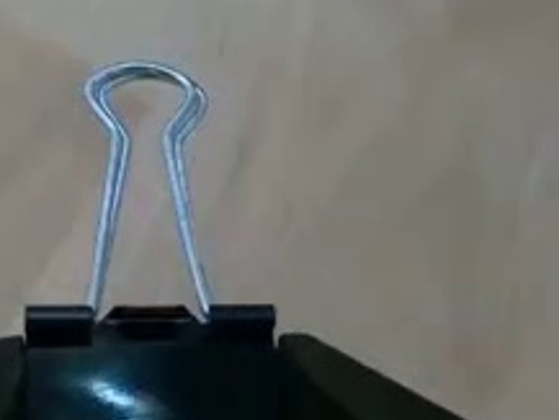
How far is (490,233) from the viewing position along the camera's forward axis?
0.19 meters

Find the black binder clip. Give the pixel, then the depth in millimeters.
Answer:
[148,377], 98 millimeters

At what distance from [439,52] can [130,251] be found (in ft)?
0.27

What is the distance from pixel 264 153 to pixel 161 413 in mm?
101

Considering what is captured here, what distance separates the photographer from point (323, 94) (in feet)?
0.64

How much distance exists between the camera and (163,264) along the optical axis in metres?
0.18

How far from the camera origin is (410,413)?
84 mm

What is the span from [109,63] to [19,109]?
2.3 cm

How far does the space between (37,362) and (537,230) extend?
0.427 feet

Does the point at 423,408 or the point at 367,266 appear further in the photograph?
the point at 367,266

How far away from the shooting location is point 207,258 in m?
0.18

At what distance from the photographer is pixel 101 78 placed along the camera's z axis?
188 millimetres

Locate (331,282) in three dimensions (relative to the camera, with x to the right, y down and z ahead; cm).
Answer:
(1.0, 1.5, 18.6)

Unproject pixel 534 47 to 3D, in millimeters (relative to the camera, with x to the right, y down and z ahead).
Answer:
(55, -36, 205)

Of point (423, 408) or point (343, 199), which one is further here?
point (343, 199)

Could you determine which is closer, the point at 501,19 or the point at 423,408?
the point at 423,408

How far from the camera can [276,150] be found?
191 mm

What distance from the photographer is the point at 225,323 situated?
10.2 centimetres
